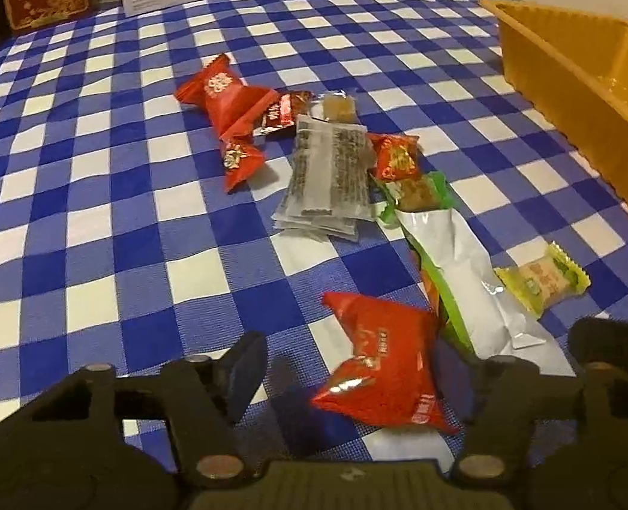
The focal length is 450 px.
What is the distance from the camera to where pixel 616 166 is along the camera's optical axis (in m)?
0.24

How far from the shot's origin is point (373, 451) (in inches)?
6.14

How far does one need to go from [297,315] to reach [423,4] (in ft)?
1.45

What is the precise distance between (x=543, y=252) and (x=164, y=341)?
0.19 m

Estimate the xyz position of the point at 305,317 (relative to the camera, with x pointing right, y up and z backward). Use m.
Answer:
(-0.004, -0.027, -0.197)

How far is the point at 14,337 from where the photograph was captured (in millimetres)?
179

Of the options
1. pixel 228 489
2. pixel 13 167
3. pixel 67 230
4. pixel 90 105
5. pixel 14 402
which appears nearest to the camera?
pixel 228 489

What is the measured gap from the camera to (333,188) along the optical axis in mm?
218

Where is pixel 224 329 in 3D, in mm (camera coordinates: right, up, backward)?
(-39, -33, -191)

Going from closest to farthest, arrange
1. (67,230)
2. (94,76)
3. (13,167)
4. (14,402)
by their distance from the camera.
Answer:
(14,402) < (67,230) < (13,167) < (94,76)

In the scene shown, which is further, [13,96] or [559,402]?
[13,96]

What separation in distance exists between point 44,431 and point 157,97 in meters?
0.30

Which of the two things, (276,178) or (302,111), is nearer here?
(276,178)

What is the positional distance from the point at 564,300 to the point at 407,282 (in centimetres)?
8.1

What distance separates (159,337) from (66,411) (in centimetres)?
11.0

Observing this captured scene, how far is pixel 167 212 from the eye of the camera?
237 millimetres

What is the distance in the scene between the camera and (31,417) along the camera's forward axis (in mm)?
70

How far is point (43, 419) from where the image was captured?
0.07m

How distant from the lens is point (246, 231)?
0.750ft

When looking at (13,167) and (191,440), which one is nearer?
(191,440)

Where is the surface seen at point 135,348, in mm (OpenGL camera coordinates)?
(-78, -41, -182)

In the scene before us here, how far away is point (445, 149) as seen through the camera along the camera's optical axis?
0.898 feet

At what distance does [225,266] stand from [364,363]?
94 millimetres
